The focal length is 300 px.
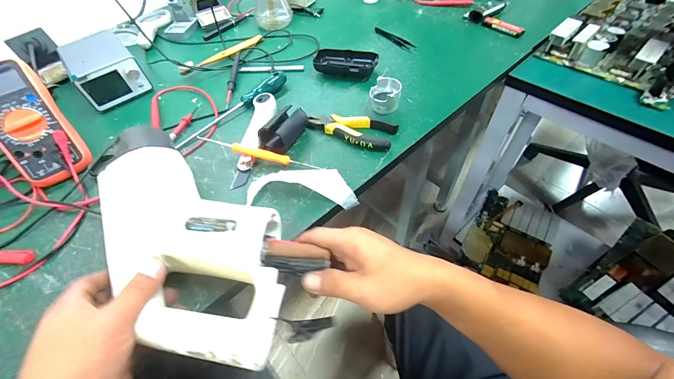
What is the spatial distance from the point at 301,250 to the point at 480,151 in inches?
22.35

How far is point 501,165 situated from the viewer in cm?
98.5

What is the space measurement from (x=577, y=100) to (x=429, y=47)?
0.26 metres

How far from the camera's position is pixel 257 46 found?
0.60 metres

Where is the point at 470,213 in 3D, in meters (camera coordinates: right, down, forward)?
(0.448, 0.082, 0.988)

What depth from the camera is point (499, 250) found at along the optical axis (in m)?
0.91

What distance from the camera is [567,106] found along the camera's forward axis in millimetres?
460

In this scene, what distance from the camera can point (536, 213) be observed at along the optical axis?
94.1 centimetres

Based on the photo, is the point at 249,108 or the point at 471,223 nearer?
the point at 249,108

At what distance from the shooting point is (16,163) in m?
0.39

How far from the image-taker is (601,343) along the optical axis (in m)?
0.25

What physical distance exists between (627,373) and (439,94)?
0.39 metres

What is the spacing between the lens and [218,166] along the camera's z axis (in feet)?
1.34

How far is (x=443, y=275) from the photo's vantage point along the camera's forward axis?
26.1cm

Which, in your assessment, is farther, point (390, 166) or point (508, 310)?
point (390, 166)

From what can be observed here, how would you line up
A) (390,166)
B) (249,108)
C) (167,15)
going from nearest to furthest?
1. (390,166)
2. (249,108)
3. (167,15)

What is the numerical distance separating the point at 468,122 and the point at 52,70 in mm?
1019

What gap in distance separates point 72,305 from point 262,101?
345 millimetres

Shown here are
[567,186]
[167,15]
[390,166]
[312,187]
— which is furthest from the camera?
[567,186]

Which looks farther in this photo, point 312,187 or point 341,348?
point 341,348

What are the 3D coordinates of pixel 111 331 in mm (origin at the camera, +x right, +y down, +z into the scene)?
(-155, 97, 202)

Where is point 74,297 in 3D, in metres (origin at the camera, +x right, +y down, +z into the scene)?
(-0.201, 0.083, 0.227)

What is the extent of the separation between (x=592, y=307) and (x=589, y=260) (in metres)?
0.26
